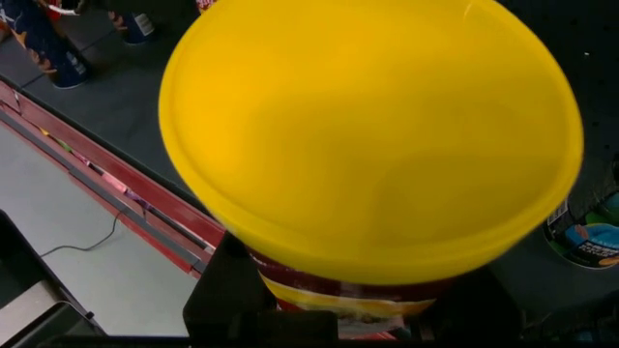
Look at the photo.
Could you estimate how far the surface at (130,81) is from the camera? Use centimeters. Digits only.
51.9
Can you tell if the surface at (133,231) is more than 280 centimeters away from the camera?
No
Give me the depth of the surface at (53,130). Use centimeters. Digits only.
50.6
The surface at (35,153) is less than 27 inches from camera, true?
No
